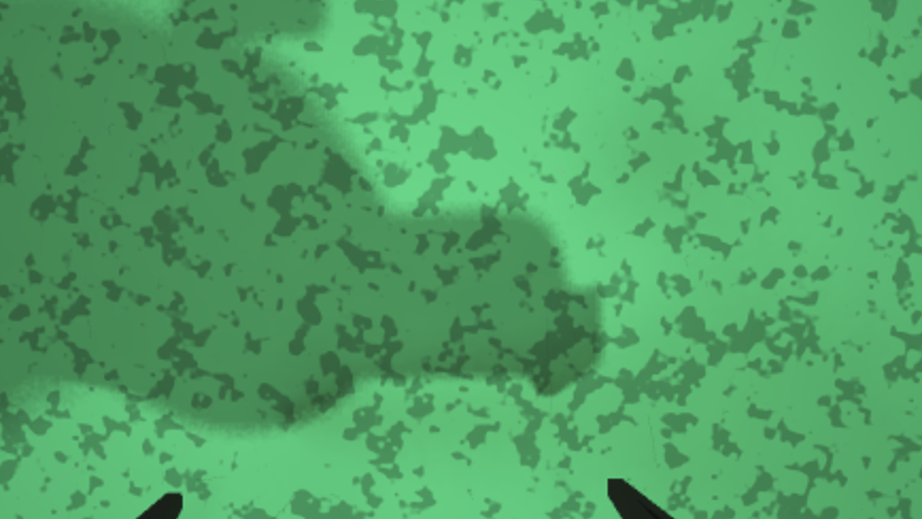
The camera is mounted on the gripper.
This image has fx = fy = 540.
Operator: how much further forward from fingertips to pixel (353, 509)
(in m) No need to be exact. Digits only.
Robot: 0.05
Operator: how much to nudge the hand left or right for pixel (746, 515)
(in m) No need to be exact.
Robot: right: 0.12
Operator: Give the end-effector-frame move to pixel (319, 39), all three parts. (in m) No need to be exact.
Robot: left: 0.02, up: 0.13, forward: 0.05
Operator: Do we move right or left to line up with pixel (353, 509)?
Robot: left
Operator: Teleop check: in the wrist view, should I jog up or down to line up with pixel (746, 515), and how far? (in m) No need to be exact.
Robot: down: 0.04
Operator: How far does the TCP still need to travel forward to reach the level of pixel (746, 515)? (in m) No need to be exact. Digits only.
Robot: 0.05
